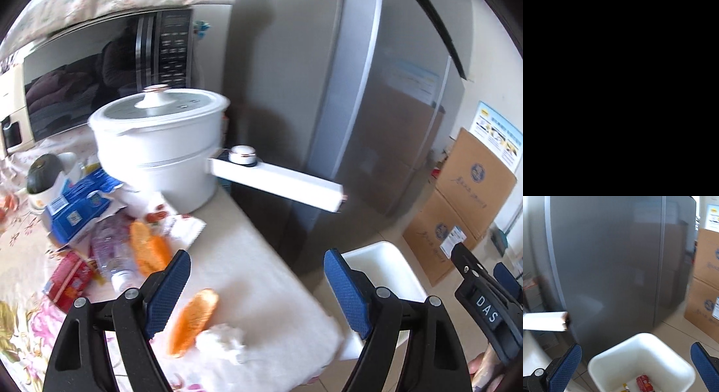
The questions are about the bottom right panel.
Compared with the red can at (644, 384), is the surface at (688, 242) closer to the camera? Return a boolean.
False
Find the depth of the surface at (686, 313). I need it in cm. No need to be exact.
81 cm.
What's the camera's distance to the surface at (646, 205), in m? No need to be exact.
0.37 m.
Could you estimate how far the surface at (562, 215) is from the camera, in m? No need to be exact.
0.22 m.
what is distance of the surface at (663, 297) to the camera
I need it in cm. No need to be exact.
67 cm.
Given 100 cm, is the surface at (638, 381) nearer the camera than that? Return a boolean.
True
